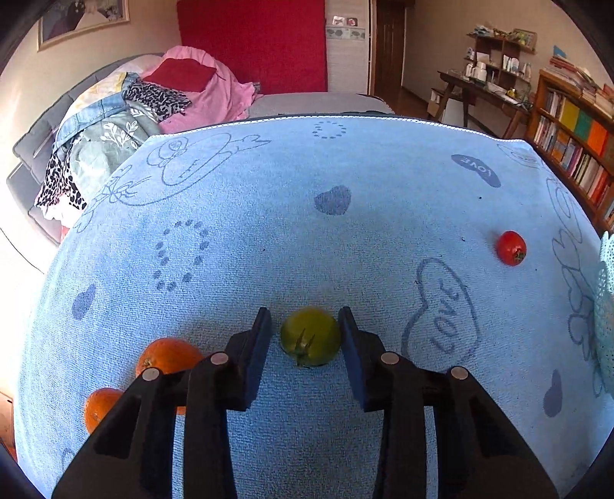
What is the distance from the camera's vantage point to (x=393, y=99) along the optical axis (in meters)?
3.025

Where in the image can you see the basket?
[606,307]

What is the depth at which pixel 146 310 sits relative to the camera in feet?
0.427

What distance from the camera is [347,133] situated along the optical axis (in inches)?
11.31

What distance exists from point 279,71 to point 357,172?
2.758 m

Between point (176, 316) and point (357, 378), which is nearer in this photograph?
point (357, 378)

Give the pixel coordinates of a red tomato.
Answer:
(510,248)

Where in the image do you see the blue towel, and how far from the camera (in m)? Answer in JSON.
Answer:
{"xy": [307, 230], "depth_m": 0.171}

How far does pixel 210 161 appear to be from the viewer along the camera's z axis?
0.783 feet

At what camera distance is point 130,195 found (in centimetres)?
21.4

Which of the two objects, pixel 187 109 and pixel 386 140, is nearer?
pixel 386 140

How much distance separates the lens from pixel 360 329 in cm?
12.5

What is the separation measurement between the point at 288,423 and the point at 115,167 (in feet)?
2.710

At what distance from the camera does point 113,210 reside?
199 millimetres

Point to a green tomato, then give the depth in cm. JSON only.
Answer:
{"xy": [310, 337], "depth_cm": 10.1}

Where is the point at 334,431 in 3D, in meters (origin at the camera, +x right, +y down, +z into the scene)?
(0.014, 0.086, 0.090)

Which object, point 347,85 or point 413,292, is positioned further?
point 347,85

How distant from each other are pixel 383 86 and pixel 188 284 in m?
5.099

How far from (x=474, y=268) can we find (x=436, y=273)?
1.44 inches

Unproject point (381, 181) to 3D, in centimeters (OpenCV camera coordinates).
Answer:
(7.2, -6.8, 20.9)

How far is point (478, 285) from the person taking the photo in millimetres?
135
